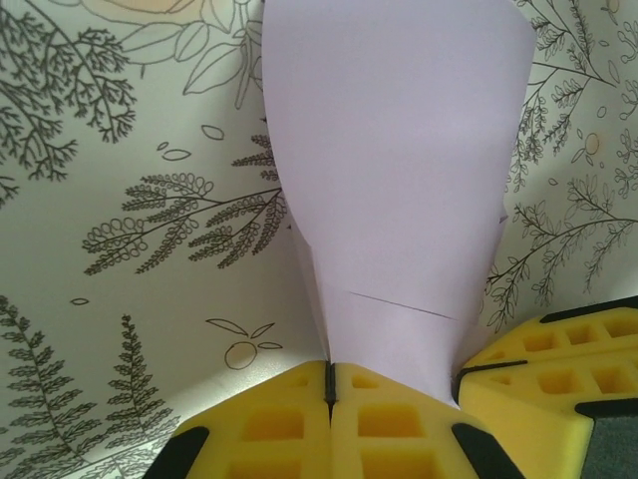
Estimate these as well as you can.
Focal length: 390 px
**Question:** Could you check if point column 565, row 89 is closer to the camera than 0.08 meters?
**Answer:** no

**Question:** How far does point column 313, row 199 lie from the point of view of this shot?
**Answer:** 0.107 meters

**Question:** Tell me if point column 455, row 149 is nearer to the camera than 0.07 meters.
**Answer:** no

**Question:** Which object has the greater depth, point column 503, row 242 or point column 610, row 324?
**Answer:** point column 503, row 242

**Question:** Point column 303, row 58 vs point column 476, row 282, which is nearer the lens?
**Answer:** point column 303, row 58

**Question:** Point column 503, row 242 is how far from point column 313, row 199?
**Answer:** 0.080 meters

